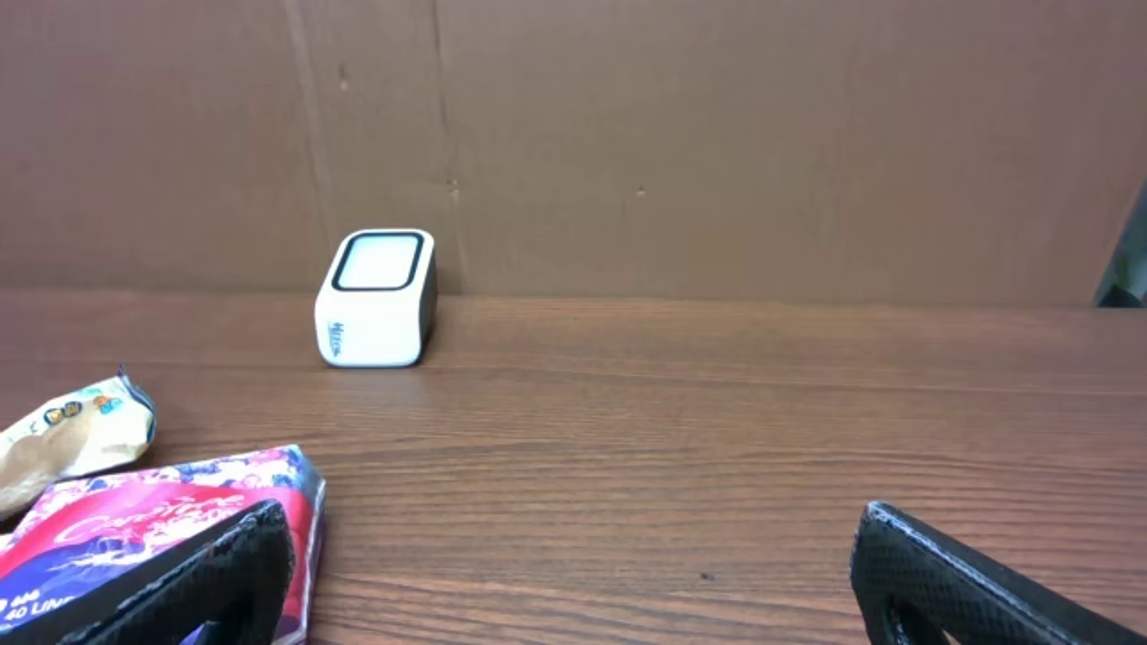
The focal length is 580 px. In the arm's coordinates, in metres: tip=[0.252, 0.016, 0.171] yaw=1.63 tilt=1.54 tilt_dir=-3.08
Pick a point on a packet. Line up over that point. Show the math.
Packet: pixel (85, 436)
Where the gripper would land: below the image
Gap right in the image ~ -0.310 m
Gap up in the image ~ 0.223 m
Image right, in the arm's axes = (cos(yaw), sin(yaw)) = (cos(1.63), sin(1.63)) = (-0.059, 0.998)
Image up, in the arm's axes = (-sin(yaw), cos(yaw)) = (-0.998, -0.059)
Move = gap right * image right + gap up * image up = -0.310 * (-0.059, 0.998) + 0.223 * (-0.998, -0.059) = (-0.204, -0.323) m
New position = tip + move = (0.252, 0.016) + (-0.204, -0.323) = (0.048, -0.307) m
Distance to move = sqrt((-0.204)**2 + (-0.323)**2) = 0.382 m
Lined up before the move (within 0.02 m)? 0.382 >= 0.02, so no
